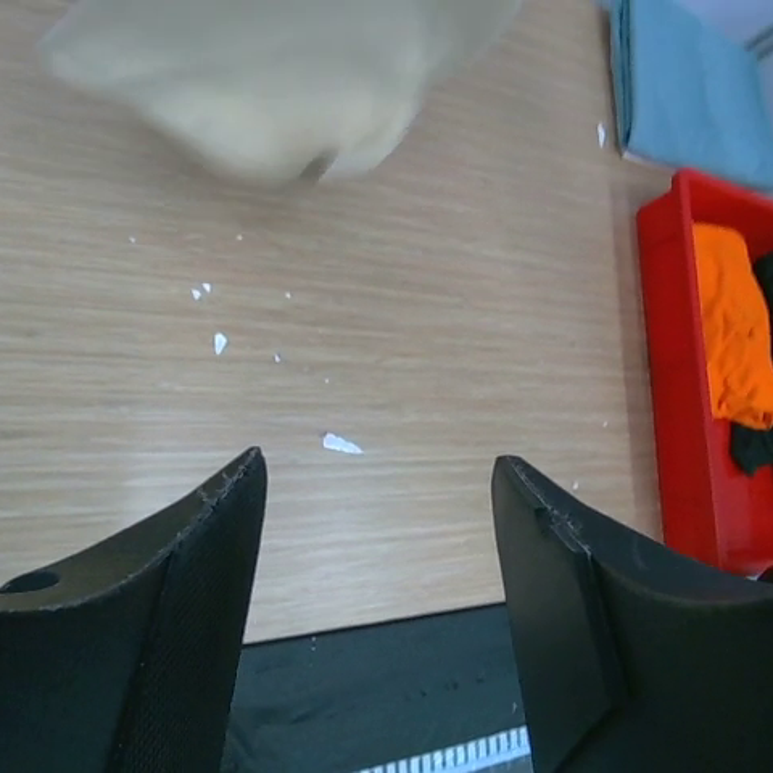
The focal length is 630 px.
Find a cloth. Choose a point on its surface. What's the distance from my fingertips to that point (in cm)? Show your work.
Where the fingertips would meet: at (383, 467), depth ≈ 14.9 cm
Cloth: at (735, 313), depth ≈ 74.7 cm
Ahead = object depth - fingertip depth = 74.7 - 14.9 = 59.8 cm
Right of the fingertips ≈ 40.5 cm
Down from the fingertips ≈ -11.0 cm
Straight-line distance = √(ahead² + right² + down²) = √(59.8² + 40.5² + (-11.0)²) = 73.1 cm
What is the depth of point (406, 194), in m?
0.595
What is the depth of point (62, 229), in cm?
44.5
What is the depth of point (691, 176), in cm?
69.0
